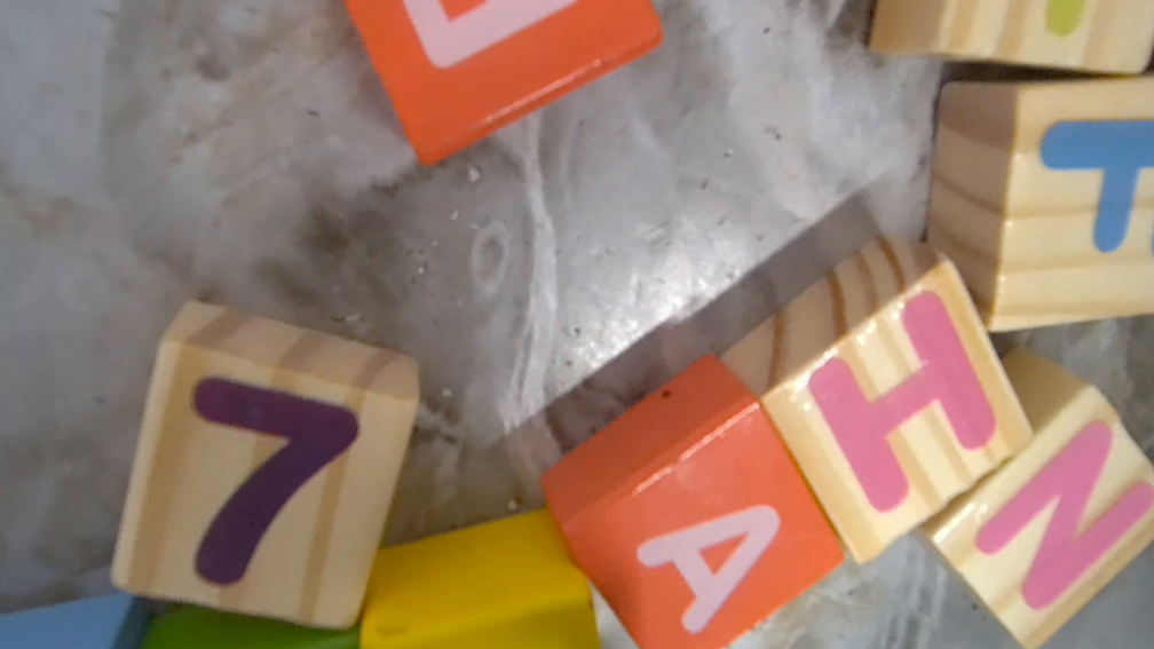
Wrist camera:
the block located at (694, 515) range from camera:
0.10 m
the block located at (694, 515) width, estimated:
0.03 m
